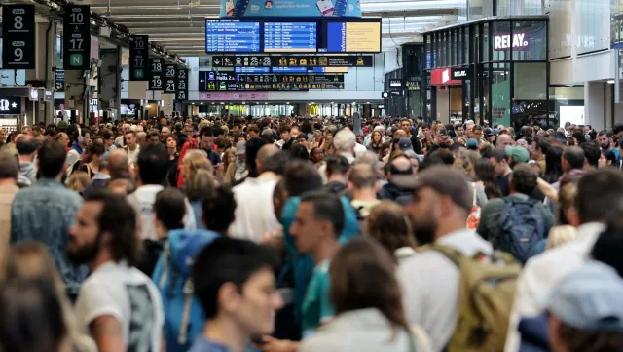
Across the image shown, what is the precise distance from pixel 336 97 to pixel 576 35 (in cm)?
4519

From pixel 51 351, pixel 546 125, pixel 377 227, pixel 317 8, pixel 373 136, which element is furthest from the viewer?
pixel 546 125

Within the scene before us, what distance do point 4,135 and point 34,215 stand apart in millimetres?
11936

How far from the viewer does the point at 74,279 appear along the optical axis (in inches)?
251

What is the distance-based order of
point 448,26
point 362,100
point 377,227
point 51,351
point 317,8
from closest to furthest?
point 51,351 → point 377,227 → point 317,8 → point 448,26 → point 362,100

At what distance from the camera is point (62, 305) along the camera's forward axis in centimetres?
256

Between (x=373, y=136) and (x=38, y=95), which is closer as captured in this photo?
(x=373, y=136)

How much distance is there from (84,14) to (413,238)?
23.2 metres

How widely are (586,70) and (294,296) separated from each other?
78.7 feet

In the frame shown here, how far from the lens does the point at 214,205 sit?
584 cm

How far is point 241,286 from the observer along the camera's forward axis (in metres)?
3.39

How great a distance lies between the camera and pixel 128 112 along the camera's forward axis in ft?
169

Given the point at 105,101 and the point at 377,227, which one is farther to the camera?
the point at 105,101

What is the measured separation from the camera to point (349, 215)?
5.68m

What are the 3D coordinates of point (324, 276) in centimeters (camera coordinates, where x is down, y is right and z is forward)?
(44, 6, 451)

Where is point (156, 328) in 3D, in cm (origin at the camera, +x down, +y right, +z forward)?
(63, -64, 428)

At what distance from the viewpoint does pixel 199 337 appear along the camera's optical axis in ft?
11.2

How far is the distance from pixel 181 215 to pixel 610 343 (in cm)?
356

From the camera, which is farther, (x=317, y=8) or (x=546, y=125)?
(x=546, y=125)

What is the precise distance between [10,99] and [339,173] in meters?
18.2

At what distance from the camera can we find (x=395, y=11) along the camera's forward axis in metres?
35.6

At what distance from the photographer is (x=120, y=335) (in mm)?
3960

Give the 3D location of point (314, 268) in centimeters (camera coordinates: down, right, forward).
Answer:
(46, 2, 515)
